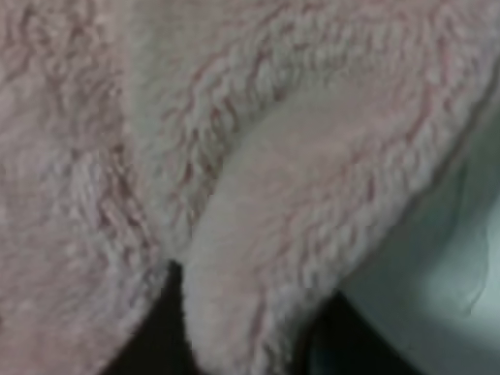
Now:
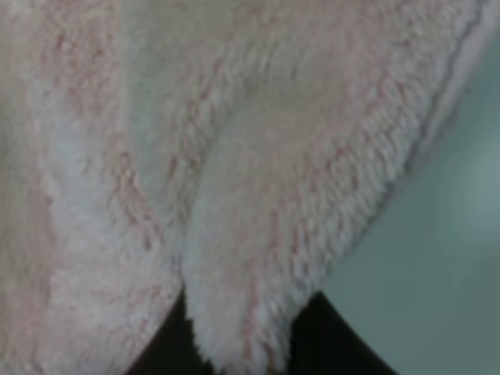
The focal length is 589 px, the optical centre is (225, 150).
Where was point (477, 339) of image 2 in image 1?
out of view
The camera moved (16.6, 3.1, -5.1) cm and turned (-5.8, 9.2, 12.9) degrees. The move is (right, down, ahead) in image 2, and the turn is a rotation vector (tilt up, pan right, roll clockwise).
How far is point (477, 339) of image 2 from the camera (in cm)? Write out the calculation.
In image 1: out of view, so can't triangulate
Estimated depth ~ 22.7 cm
